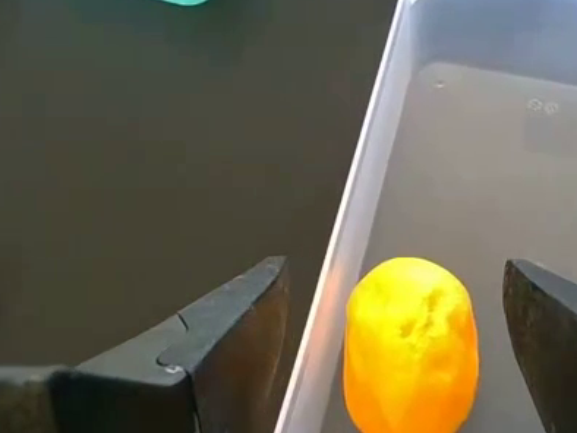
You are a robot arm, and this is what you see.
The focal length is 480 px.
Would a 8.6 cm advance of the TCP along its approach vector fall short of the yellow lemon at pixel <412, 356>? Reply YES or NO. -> NO
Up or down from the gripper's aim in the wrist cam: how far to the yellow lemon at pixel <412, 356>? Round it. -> 6 cm down
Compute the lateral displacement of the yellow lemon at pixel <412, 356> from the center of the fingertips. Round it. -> 1 cm to the right
